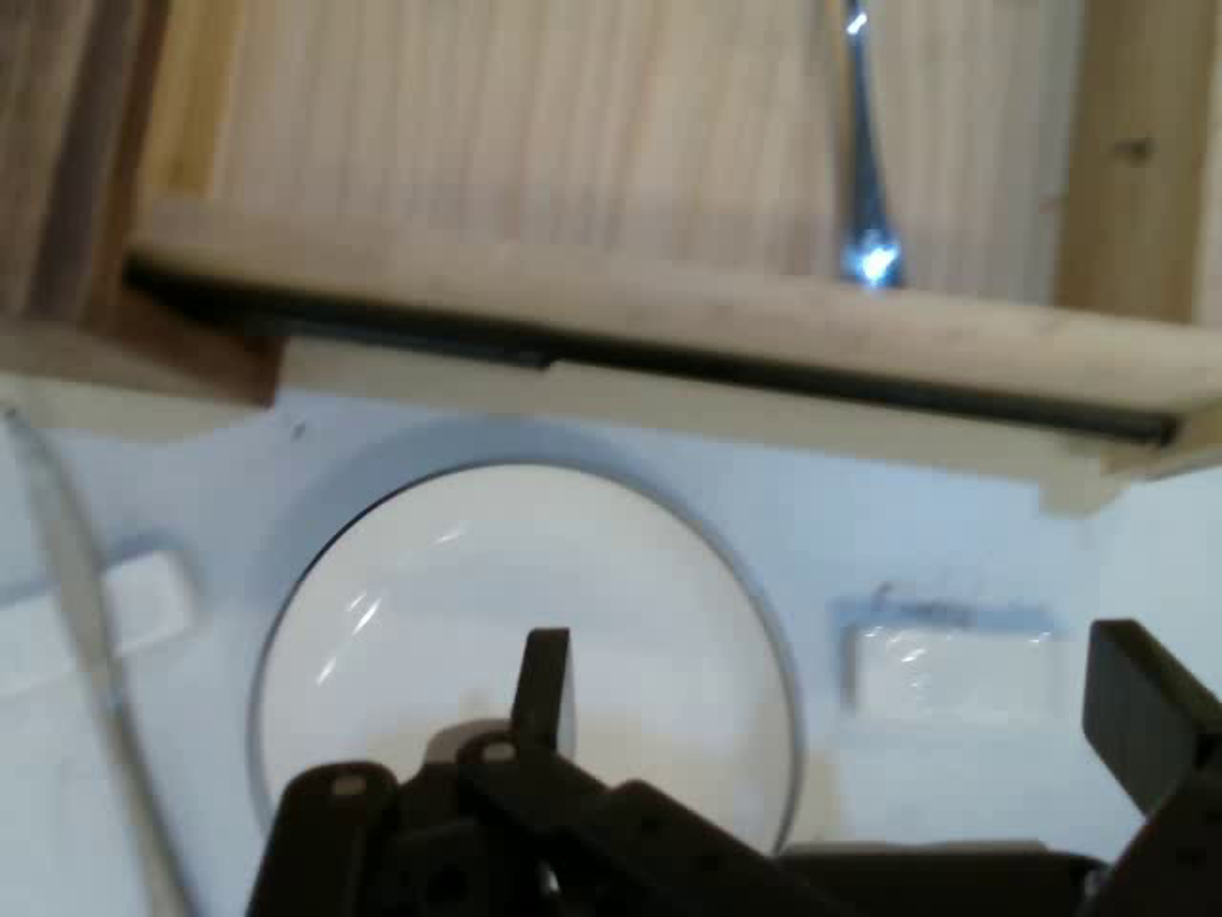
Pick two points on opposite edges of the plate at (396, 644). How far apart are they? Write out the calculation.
Actual size: about 17.5 cm
Opposite edges: (282, 620), (785, 671)
Apparent size = sqrt((785 - 282)^2 + (671 - 620)^2) = 506 px
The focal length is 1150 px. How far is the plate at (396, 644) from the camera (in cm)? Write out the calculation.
Depth = focal length * actual size / apparent size = 1150 * 17.5 / 506 = 39.8 cm
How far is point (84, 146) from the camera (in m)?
0.304
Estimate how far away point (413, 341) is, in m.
0.353
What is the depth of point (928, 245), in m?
0.405
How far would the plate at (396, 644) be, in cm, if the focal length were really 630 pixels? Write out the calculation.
Depth = focal length * actual size / apparent size = 630 * 17.5 / 506 = 21.8 cm
